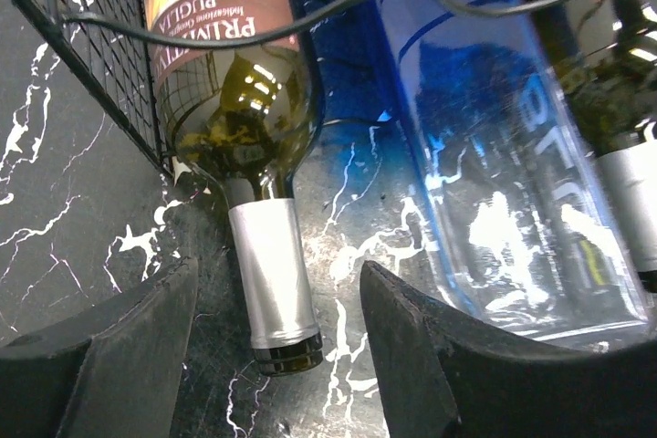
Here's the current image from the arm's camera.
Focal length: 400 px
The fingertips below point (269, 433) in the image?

no

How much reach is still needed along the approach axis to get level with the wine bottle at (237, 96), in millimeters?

53 millimeters

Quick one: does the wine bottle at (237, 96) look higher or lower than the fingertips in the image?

higher

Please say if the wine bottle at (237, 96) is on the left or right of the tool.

left

